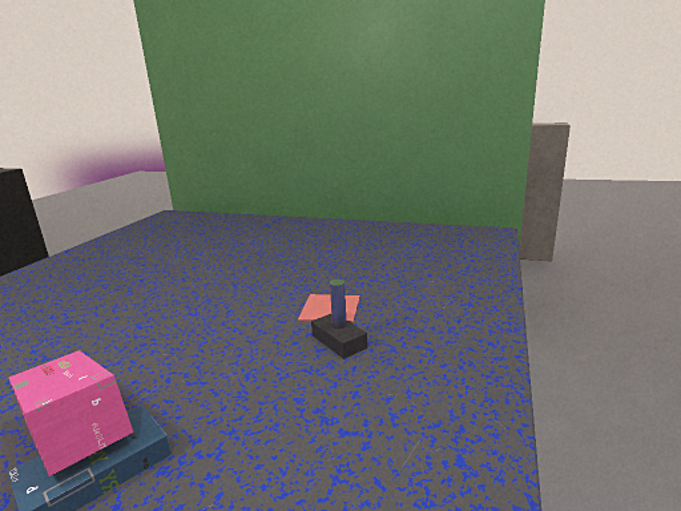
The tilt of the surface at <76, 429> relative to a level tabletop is 75 deg.
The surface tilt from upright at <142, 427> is 90 deg.
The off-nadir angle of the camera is 69 deg.
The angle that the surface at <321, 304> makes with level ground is 0 deg.
